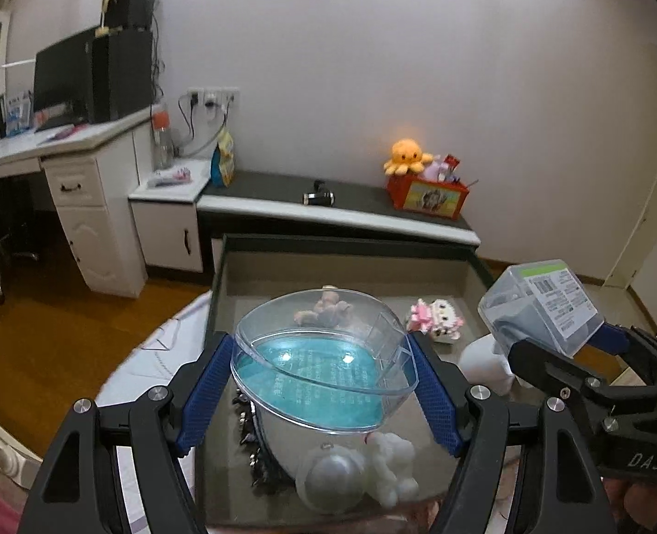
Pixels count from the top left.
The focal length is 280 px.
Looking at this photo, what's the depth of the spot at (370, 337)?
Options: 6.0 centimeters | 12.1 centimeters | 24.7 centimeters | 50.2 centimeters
12.1 centimeters
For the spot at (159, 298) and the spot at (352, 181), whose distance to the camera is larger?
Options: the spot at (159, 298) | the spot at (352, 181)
the spot at (352, 181)
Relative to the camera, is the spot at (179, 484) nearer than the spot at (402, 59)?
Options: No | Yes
Yes
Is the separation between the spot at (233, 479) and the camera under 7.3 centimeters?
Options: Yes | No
No
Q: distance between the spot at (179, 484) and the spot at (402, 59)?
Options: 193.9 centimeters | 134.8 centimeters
134.8 centimeters
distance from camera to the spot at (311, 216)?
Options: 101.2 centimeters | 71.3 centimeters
101.2 centimeters
